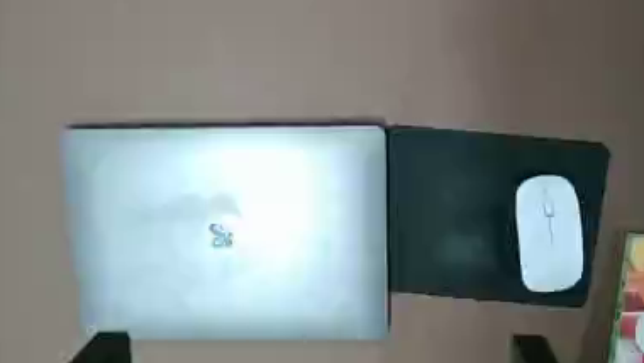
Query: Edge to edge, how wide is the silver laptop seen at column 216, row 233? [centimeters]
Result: Somewhere near 20.8 cm.
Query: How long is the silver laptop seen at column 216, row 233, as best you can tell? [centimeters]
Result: Somewhere around 30.2 cm.
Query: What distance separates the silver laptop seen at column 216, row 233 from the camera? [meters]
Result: It's about 0.619 m away.
